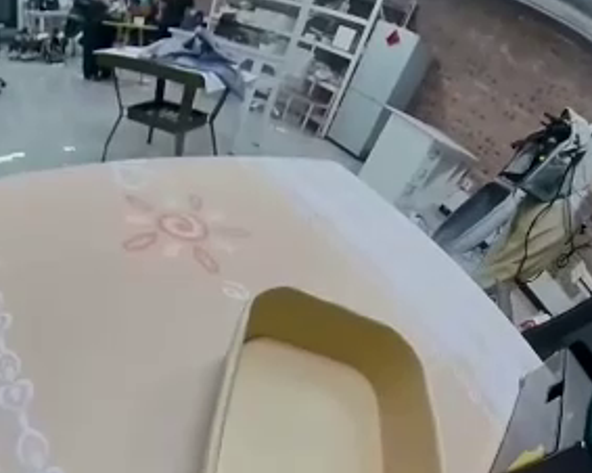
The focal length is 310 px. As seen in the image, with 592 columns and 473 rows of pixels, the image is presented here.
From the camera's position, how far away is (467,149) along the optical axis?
4.569 m

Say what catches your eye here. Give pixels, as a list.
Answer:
- container [337,428]

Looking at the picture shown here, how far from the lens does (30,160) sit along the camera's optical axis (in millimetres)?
1932

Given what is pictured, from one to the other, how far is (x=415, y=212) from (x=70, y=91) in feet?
14.496

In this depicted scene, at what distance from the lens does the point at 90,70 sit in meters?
4.177

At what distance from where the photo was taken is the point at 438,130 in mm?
4429

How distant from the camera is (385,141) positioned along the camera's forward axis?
11.775 ft

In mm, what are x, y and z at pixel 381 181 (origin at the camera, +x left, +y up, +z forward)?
(-913, 605, 3670)

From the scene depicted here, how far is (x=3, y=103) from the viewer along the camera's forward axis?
2.735m

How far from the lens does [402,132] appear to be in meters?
3.452

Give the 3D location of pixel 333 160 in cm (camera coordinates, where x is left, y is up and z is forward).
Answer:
(-48.3, 96.8, 435.1)

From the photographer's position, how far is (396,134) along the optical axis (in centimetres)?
349.7
